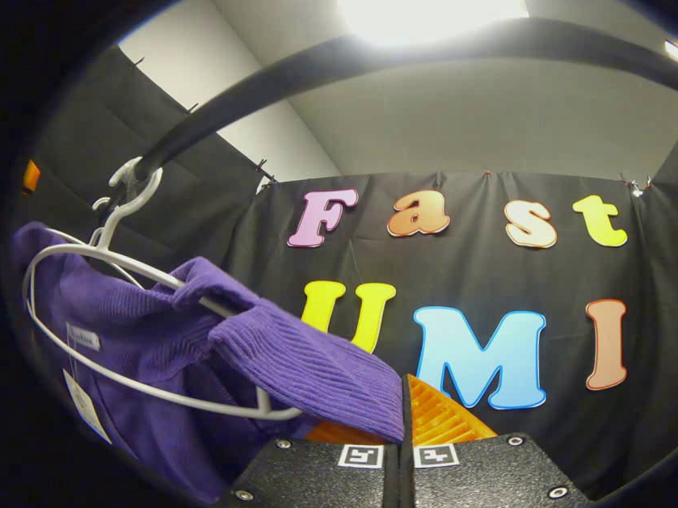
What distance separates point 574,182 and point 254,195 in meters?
1.558

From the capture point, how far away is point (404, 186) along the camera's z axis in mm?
1029

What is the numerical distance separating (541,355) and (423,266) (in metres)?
0.461

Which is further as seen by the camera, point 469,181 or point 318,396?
point 469,181

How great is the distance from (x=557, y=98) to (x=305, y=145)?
2612 mm

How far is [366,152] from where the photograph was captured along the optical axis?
8.987ft

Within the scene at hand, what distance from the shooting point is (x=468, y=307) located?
0.613 metres

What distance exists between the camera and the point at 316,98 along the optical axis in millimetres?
2228

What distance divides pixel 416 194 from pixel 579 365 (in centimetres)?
89.0

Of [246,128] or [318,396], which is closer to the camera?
[318,396]

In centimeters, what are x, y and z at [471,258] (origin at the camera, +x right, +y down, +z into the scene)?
(39.7, 1.7, 70.5)

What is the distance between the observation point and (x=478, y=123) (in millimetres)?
1841

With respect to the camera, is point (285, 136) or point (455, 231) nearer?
point (455, 231)

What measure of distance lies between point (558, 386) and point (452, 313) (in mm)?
369

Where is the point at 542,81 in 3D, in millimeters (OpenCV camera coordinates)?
(1496, -1647, 1129)

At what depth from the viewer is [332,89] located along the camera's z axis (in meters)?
2.061

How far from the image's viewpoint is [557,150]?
1.639m

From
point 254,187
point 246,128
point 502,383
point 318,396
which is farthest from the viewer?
point 246,128

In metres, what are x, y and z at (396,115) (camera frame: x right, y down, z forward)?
(0.475, -1.532, 2.130)

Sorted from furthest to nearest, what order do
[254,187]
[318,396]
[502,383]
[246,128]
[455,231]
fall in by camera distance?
1. [246,128]
2. [254,187]
3. [455,231]
4. [502,383]
5. [318,396]

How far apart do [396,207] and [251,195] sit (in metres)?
0.815

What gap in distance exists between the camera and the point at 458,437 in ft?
0.227

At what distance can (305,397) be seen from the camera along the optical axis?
3.68 inches
